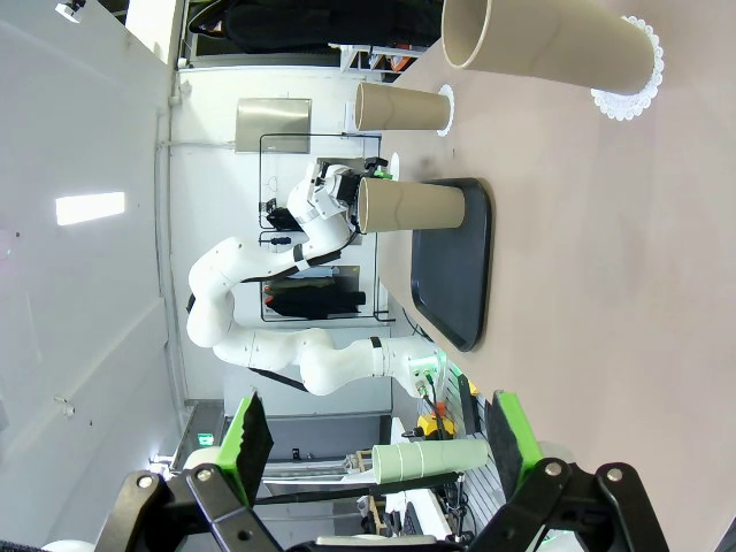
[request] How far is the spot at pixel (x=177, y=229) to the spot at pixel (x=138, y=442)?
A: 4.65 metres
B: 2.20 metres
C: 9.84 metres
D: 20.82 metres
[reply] B
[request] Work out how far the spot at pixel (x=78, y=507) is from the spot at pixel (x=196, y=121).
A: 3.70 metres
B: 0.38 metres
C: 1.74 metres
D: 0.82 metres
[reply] A
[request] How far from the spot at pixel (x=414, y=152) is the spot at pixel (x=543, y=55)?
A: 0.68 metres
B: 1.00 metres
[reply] A
